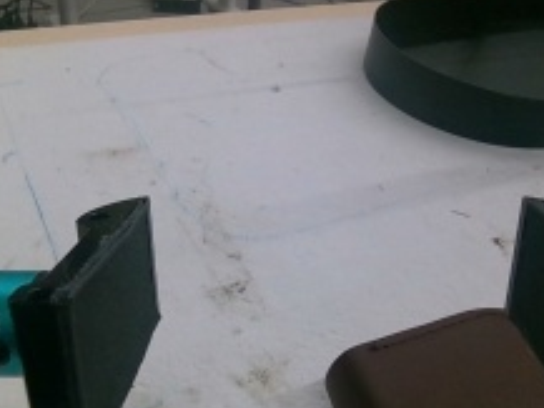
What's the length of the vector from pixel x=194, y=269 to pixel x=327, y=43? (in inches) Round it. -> 9 inches
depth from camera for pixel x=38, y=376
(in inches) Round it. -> 3 inches
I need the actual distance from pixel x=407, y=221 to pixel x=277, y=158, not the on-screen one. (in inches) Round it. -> 3 inches
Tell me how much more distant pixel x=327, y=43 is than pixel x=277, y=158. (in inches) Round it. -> 5 inches
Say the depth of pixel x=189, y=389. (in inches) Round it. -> 6 inches
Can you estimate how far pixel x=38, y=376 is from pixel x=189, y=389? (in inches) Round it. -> 4 inches
